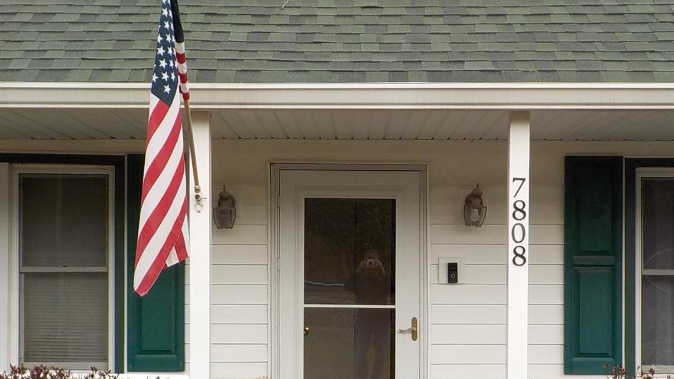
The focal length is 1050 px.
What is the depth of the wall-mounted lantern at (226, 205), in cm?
663.0
